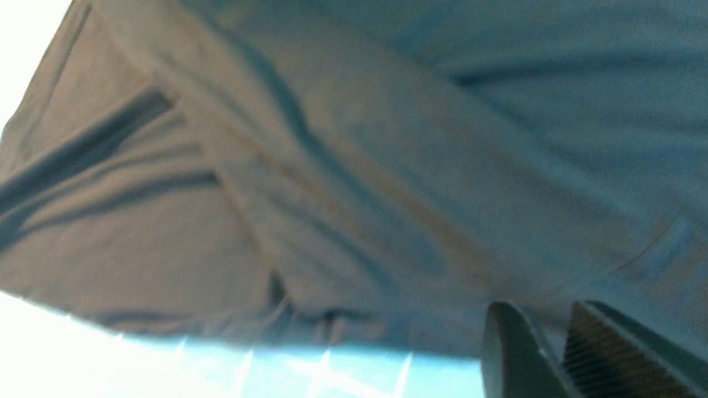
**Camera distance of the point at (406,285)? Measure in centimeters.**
Approximately 32.1 cm.

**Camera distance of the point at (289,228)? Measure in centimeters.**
Approximately 35.6 cm.

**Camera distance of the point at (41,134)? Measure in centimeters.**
Approximately 45.6 cm.

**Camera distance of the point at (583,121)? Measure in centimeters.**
Approximately 32.8 cm.

